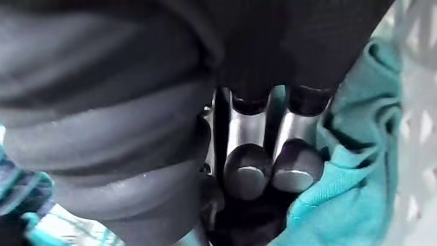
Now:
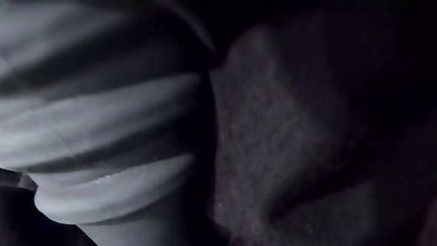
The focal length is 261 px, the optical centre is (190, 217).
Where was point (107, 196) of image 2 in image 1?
moved
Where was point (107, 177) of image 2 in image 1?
moved
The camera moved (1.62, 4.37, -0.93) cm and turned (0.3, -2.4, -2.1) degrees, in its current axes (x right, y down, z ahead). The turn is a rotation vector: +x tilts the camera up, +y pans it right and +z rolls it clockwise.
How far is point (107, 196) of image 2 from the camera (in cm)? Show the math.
Match in image 1: it moved, so can't triangulate
Estimated depth ≈ 5.3 cm
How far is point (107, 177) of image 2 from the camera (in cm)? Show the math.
Match in image 1: it moved, so can't triangulate
Estimated depth ≈ 5.4 cm
